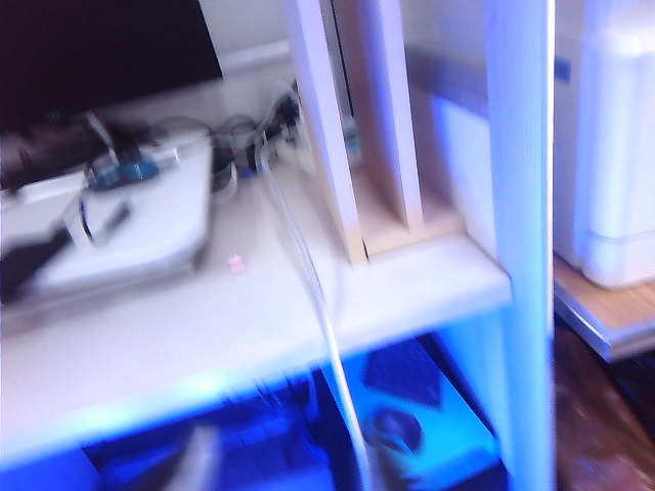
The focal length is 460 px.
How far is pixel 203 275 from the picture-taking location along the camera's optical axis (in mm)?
513

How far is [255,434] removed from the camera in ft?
4.152

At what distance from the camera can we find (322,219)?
1.880 feet

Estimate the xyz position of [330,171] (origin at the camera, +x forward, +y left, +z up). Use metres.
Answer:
(0.433, 0.003, 0.068)

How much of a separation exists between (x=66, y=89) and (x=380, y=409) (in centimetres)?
67.2

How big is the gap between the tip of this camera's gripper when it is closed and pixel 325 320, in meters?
0.308

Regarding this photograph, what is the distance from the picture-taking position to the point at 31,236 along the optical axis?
0.559 metres

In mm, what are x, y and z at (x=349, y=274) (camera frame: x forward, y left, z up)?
(458, -16, -30)

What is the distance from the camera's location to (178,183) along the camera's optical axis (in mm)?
623

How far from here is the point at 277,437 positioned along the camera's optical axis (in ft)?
4.086

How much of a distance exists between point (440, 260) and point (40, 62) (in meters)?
0.664

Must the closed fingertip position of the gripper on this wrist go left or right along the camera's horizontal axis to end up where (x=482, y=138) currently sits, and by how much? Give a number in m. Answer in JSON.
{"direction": "right", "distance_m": 0.134}

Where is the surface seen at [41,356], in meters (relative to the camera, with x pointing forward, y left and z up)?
(0.445, 0.278, -0.107)

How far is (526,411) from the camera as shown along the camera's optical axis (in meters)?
0.480

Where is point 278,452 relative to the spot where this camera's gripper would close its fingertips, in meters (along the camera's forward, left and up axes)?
(1.113, 0.132, -0.503)

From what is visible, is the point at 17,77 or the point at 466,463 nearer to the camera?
the point at 466,463

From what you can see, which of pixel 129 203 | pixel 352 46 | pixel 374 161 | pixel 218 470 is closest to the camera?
pixel 352 46

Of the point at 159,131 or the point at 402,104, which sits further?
the point at 159,131

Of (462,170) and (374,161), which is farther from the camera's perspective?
(374,161)

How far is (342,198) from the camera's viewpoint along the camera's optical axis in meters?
0.439

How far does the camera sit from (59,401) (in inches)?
15.25

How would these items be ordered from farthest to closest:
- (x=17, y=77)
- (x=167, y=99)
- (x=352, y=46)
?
(x=167, y=99)
(x=17, y=77)
(x=352, y=46)

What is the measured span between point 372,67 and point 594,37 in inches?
7.22

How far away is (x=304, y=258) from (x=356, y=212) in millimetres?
88

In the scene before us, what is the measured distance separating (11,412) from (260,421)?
3.198 feet

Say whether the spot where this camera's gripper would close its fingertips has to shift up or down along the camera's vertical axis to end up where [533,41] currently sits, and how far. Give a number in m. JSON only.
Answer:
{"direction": "up", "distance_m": 0.171}
